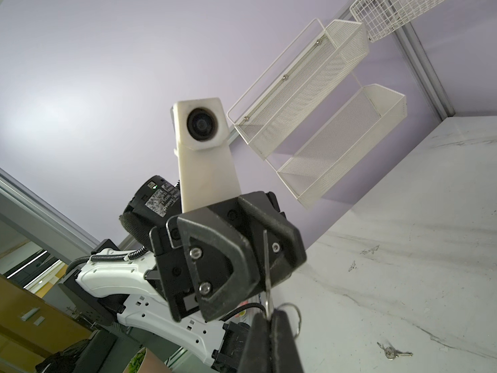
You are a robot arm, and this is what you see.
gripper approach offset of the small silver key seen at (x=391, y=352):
15 cm
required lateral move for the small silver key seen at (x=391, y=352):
right
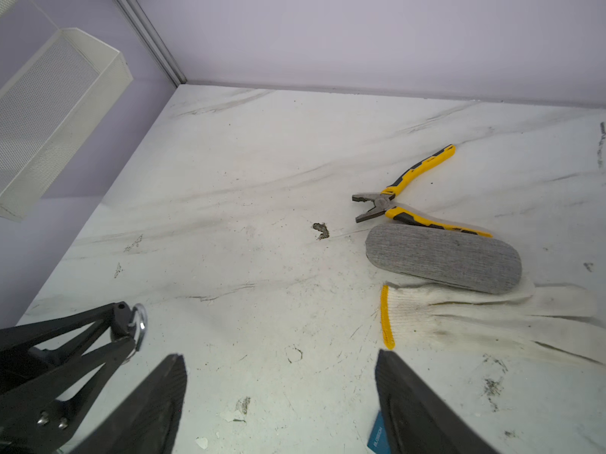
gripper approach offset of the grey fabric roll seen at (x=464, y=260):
17 cm
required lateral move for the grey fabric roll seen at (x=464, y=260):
right
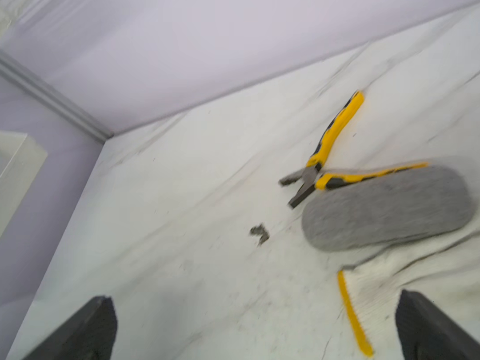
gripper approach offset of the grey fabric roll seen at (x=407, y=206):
16 cm
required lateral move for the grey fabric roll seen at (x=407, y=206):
right
